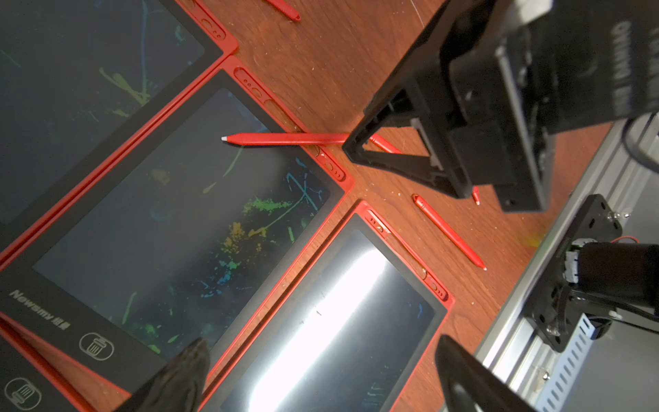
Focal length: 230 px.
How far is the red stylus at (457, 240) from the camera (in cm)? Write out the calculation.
Physical size ≈ 11.6 cm
Edges: (412, 194), (486, 270)
Size in pixels = sqrt((486 - 412)^2 + (270 - 194)^2) = 106 px
Distance from the camera = focal length * physical size / size in pixels = 230 * 11.6 / 106 = 25.2 cm
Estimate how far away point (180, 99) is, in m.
0.174
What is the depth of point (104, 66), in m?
0.162
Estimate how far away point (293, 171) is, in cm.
19.6
